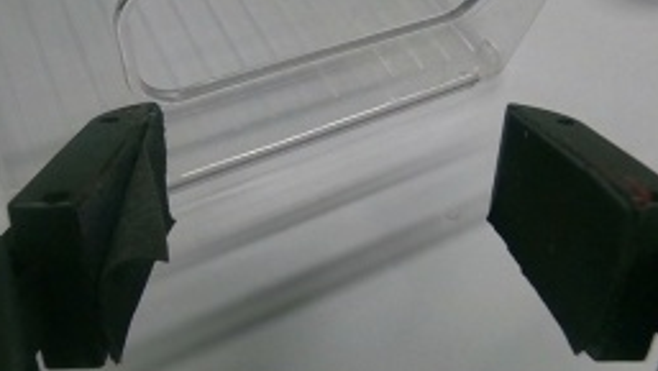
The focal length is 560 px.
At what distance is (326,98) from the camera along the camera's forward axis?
0.555 ft

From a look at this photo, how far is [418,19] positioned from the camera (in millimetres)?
193

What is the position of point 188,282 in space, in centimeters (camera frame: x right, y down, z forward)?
(-3.5, 2.4, 13.5)

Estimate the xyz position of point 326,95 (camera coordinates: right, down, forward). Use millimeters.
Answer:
(-1, -27, 170)

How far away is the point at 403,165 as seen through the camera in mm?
162

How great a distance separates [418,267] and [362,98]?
0.055 metres

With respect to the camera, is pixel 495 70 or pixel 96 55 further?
pixel 495 70

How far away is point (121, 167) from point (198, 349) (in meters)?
0.061

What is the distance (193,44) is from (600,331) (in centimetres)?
13.7

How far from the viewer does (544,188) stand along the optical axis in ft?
0.315

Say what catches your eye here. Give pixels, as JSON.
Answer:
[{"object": "clear bin", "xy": [313, 14]}]

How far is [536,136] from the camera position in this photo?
0.097 m

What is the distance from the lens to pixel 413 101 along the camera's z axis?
174 mm

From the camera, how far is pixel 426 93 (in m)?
0.176

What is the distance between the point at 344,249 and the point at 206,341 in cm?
4.2

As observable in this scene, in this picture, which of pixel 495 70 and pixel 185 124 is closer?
pixel 185 124

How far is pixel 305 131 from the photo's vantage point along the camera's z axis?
6.37 inches

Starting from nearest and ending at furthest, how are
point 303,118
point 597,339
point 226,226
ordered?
1. point 597,339
2. point 226,226
3. point 303,118
